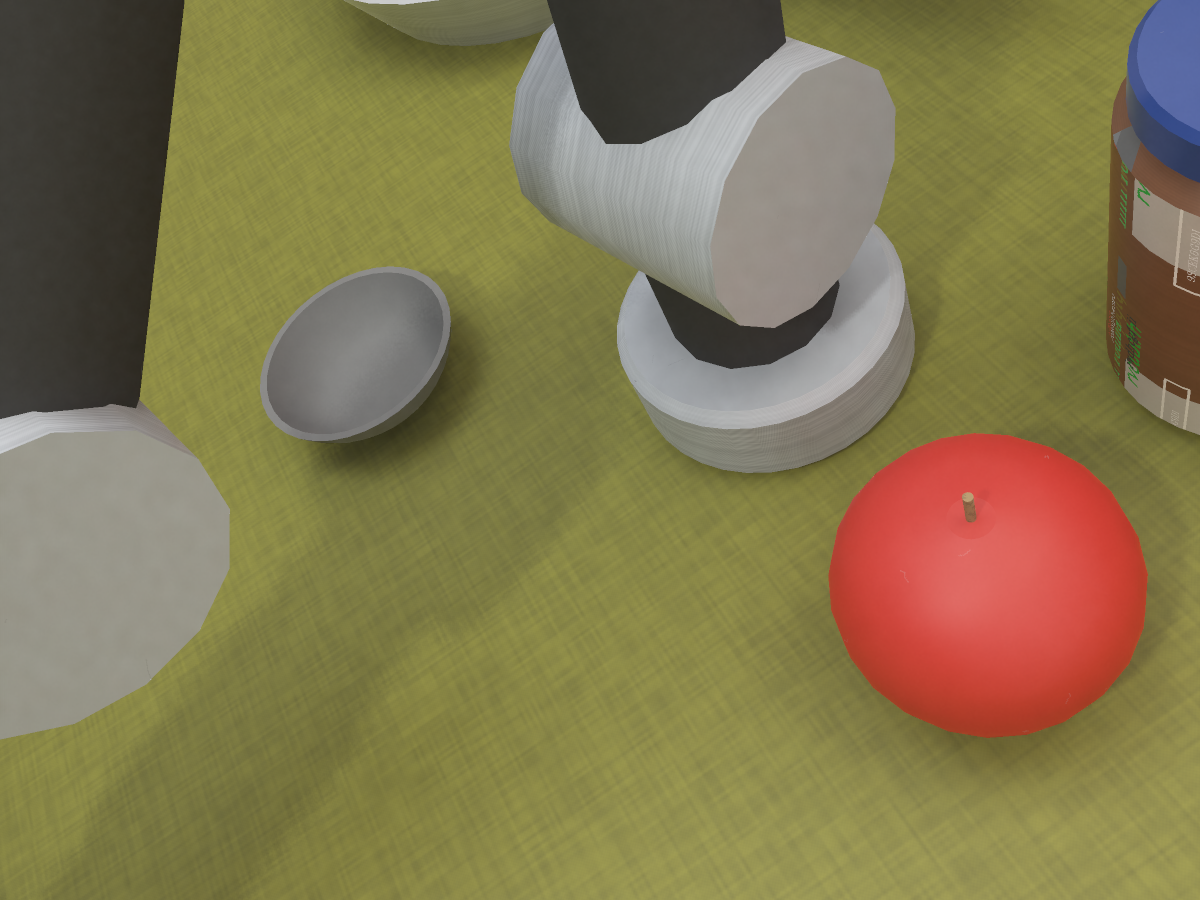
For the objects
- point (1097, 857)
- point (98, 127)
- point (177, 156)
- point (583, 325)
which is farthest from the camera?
point (177, 156)

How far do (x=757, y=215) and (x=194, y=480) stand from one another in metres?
0.148

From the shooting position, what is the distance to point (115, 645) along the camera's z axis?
0.816 feet

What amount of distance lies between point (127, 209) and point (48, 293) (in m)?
0.021

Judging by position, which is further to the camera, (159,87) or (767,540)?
(767,540)

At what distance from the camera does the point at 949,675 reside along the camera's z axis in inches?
10.65

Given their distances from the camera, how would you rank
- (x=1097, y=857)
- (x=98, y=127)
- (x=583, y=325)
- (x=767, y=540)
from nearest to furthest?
(x=98, y=127) → (x=1097, y=857) → (x=767, y=540) → (x=583, y=325)

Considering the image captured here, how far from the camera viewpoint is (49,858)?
0.397m

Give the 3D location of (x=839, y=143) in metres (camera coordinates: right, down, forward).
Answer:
(0.062, -0.079, 0.299)

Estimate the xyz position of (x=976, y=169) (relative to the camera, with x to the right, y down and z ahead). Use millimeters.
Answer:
(136, -102, 418)

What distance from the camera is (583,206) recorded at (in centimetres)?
31.7

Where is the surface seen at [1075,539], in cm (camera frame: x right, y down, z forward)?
(11.0, 2.1, 26.6)

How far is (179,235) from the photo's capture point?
56.3 centimetres

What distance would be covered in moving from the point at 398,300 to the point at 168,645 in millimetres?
232

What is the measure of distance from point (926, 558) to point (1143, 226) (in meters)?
0.100

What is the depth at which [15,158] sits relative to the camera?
0.637 ft

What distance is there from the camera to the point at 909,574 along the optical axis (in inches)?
10.76

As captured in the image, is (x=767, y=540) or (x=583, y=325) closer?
(x=767, y=540)

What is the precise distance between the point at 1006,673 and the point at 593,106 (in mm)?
170

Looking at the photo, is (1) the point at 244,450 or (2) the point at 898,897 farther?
(1) the point at 244,450

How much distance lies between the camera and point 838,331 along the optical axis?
358mm

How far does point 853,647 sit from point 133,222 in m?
0.194

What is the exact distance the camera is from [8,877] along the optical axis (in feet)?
1.307
